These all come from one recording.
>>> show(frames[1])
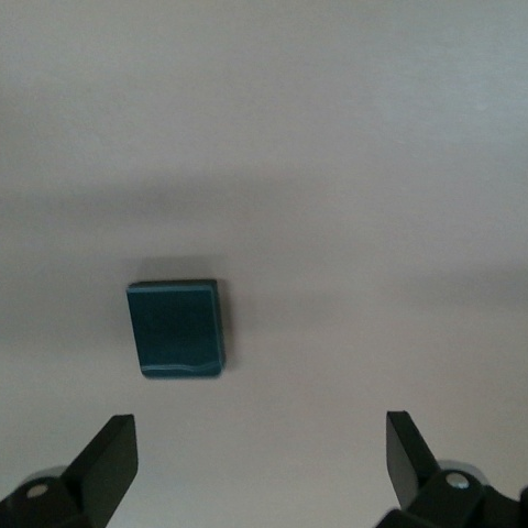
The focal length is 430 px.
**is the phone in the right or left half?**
left

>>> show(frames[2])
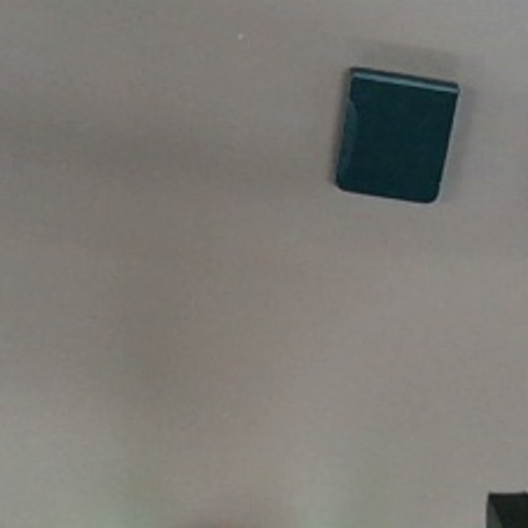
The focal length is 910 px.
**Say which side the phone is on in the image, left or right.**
right

